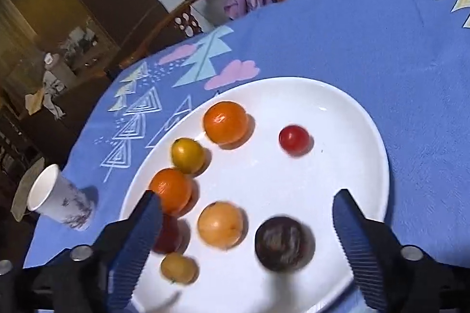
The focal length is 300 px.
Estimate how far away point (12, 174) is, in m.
1.676
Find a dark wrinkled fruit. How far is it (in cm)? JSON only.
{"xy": [279, 238], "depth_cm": 19.2}
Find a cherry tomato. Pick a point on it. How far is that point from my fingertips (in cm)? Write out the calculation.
Where the fingertips would meet: pixel (250, 199), depth ≈ 12.9 cm
Cherry tomato: pixel (293, 138), depth ≈ 25.2 cm
Forward = object depth - fingertip depth = 25.2 - 12.9 = 12.3 cm
Right of the fingertips ≈ 3.8 cm
Down from the fingertips ≈ -1.9 cm
Total distance = sqrt(forward^2 + right^2 + down^2) = sqrt(12.3^2 + 3.8^2 + (-1.9)^2) = 13.0 cm
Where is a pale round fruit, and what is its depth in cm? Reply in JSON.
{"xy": [221, 222], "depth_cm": 22.2}
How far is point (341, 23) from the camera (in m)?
0.369
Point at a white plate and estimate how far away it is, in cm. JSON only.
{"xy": [237, 303], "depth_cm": 19.5}
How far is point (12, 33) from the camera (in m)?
1.254
